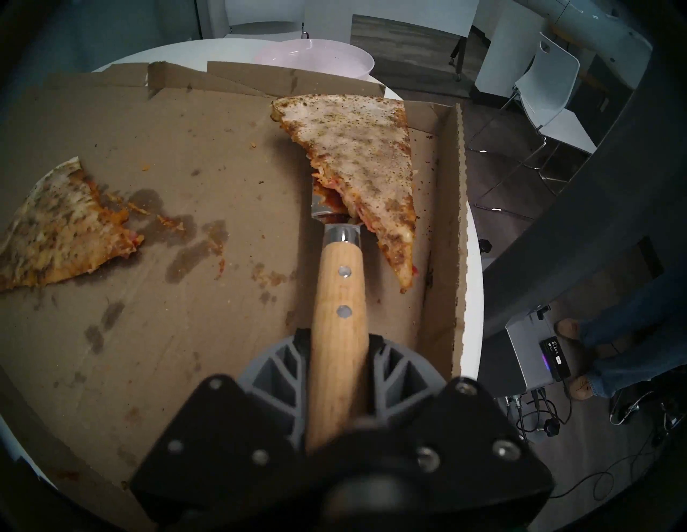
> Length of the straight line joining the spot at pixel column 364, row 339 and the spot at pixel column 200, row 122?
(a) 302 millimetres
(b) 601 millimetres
(a)
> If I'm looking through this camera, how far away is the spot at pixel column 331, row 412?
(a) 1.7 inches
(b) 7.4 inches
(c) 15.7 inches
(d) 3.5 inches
(d)
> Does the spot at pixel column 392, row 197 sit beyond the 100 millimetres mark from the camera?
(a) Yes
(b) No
(a)
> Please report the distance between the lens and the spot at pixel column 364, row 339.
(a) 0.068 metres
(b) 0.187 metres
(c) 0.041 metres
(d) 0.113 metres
(d)
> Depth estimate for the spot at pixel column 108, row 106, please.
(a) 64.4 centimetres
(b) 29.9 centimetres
(b)
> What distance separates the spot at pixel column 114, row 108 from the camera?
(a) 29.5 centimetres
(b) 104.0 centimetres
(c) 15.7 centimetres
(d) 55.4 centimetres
(a)
